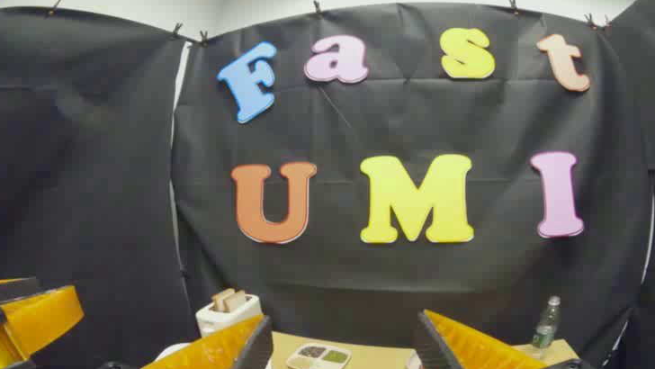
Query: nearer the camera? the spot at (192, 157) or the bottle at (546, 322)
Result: bottle at (546, 322)
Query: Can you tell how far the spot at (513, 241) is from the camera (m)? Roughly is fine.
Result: 0.74
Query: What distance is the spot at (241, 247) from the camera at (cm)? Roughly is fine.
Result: 98
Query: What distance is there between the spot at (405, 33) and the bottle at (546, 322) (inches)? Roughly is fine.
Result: 46
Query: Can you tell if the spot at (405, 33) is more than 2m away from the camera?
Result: No
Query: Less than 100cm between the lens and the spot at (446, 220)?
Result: Yes
